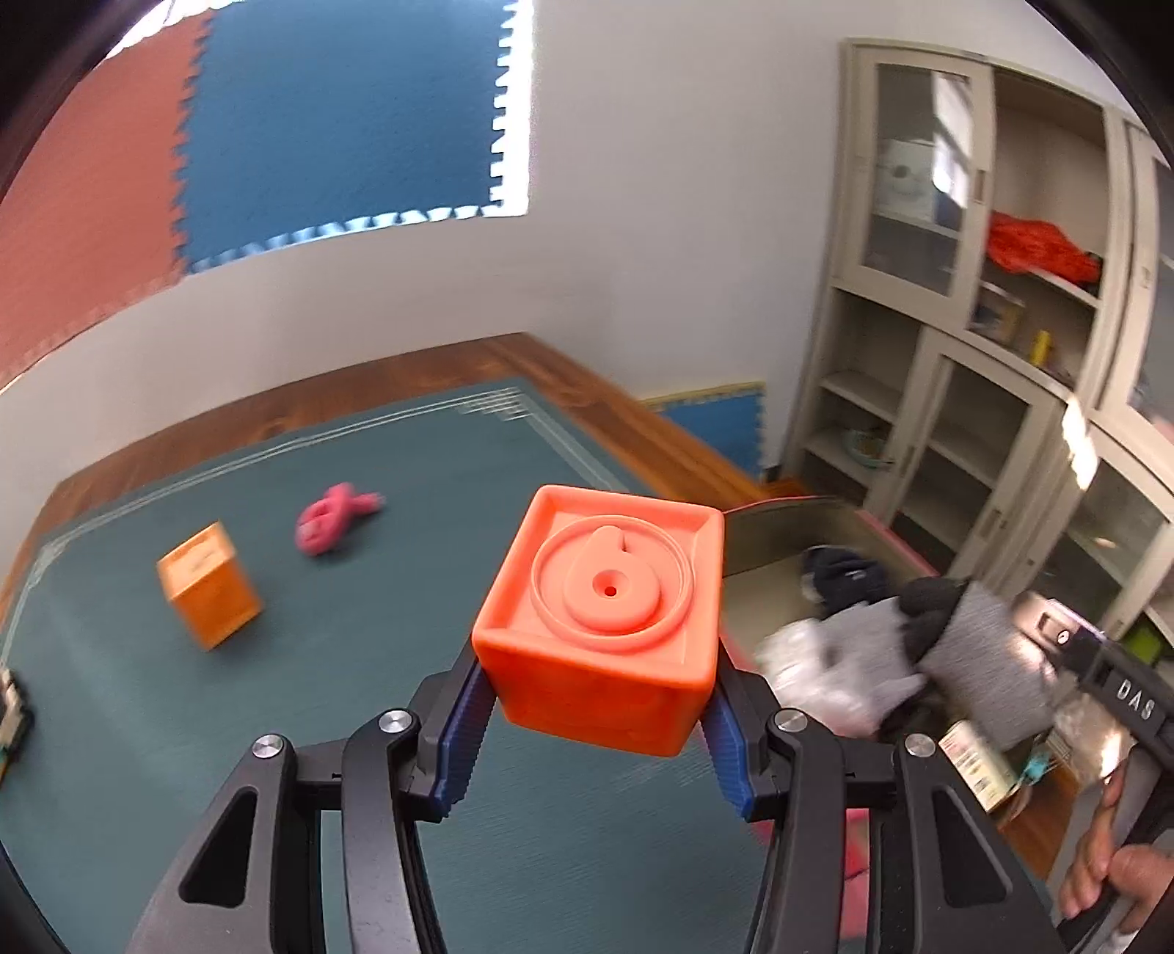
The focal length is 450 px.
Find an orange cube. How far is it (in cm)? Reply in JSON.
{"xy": [596, 621], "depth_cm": 9.2}
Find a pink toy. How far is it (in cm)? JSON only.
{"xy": [323, 521], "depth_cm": 30.3}
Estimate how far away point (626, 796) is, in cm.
19.4
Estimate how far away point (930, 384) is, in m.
0.956
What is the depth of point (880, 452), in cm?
136.6
